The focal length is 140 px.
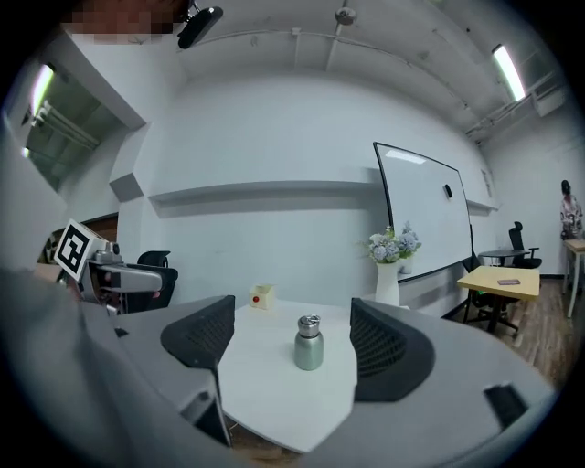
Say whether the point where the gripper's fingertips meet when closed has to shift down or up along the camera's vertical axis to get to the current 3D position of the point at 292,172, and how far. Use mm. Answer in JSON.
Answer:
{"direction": "up", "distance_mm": 450}

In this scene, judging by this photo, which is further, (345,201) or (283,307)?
(345,201)

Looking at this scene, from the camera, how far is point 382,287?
1.509 ft

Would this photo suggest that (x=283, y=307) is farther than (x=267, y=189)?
No

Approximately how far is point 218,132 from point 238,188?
0.528 m

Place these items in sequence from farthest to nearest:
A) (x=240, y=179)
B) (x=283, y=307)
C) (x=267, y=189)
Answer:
(x=267, y=189) → (x=240, y=179) → (x=283, y=307)

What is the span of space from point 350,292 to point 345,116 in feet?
4.974

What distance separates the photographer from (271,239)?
3.194 ft

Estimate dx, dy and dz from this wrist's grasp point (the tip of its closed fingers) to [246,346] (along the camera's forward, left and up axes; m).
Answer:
(0.255, 0.145, -0.322)

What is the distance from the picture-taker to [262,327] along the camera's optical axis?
0.483 m

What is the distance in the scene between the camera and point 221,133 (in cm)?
88.3

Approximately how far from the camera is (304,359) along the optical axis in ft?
0.920

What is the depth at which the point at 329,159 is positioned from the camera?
91.3 cm

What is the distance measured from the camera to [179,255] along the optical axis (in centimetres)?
91.0

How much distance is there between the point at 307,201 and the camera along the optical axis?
1028 millimetres

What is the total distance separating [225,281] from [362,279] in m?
1.038

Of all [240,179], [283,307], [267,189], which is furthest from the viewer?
[267,189]

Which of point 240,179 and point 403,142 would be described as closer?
point 240,179

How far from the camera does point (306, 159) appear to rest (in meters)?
0.899

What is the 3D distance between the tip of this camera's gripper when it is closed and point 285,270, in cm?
87.4

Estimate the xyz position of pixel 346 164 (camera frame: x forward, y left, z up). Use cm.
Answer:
(91.8, -39.6, 49.1)

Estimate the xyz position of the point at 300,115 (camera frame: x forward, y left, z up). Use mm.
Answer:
(958, -62, 976)

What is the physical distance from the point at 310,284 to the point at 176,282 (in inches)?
41.62

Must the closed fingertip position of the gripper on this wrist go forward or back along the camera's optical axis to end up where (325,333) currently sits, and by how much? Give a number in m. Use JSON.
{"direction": "forward", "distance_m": 0.320}

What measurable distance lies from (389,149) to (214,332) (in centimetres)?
122.3

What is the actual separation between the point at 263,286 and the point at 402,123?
2.097 m

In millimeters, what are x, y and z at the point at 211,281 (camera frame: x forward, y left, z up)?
(899, 597, -368)
